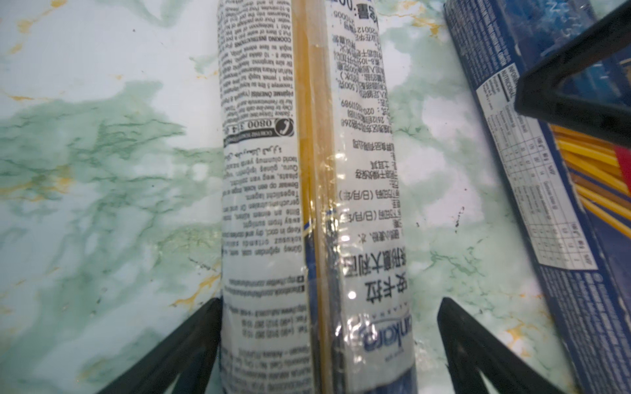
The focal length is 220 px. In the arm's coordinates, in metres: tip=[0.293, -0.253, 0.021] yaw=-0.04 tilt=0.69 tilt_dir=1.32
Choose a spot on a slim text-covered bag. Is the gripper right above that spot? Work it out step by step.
Slim text-covered bag: pixel (266, 171)
Going straight down, the gripper lands at: (327, 310)
Error right in the picture ≈ -0.026 m
Error up in the picture ≈ 0.051 m
Picture right, in the arm's axes = (cos(yaw), sin(yaw)) = (cos(-0.04), sin(-0.04)) = (0.999, -0.040)
Picture up, in the arm's axes = (-sin(yaw), cos(yaw)) = (0.040, 0.999)
Move = error right × picture right + error up × picture up = -0.026 × (0.999, -0.040) + 0.051 × (0.040, 0.999) = (-0.024, 0.052) m
New position = tip + move = (0.293, -0.253) + (-0.024, 0.052) = (0.269, -0.201) m
Distance to move = √((-0.024)² + 0.052²) = 0.057 m
Lined up (within 0.02 m)? 0.057 ≥ 0.02, so no
